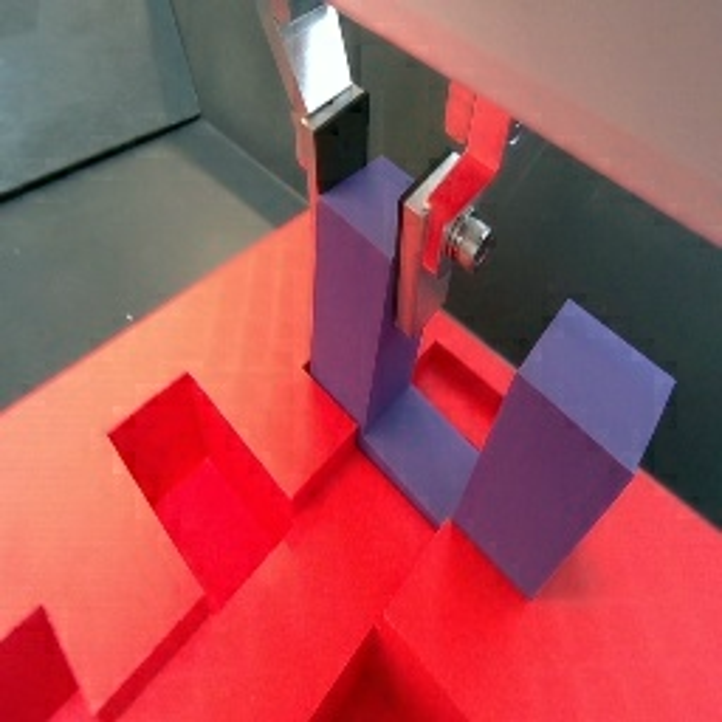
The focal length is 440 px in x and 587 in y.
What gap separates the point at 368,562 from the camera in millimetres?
150

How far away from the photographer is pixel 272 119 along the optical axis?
347mm

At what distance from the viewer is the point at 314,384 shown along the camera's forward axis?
0.581 ft

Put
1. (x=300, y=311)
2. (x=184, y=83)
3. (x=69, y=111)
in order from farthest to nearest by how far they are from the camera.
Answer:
1. (x=184, y=83)
2. (x=69, y=111)
3. (x=300, y=311)

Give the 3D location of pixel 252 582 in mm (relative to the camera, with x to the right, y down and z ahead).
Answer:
(-33, 54, 143)

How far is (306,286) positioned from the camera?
205 millimetres

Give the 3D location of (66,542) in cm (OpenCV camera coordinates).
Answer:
(-9.0, 4.3, 13.6)

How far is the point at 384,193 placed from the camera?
0.140m

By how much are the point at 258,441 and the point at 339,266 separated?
0.058 meters

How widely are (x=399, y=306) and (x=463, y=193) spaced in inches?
1.46

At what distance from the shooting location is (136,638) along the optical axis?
12.3cm

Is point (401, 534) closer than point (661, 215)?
Yes

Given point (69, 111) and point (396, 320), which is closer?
point (396, 320)

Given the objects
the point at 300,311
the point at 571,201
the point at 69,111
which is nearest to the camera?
the point at 300,311

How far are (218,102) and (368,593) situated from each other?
1.168 ft

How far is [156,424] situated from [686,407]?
0.800ft

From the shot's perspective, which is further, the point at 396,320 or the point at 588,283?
the point at 588,283

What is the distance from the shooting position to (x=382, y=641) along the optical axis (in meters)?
0.139

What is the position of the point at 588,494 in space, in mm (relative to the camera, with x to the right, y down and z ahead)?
(58, 25, 107)

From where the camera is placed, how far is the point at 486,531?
0.138 m

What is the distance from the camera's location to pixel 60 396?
166mm

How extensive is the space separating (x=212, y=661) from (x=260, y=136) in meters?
0.310

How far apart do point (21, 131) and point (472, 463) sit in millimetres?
369
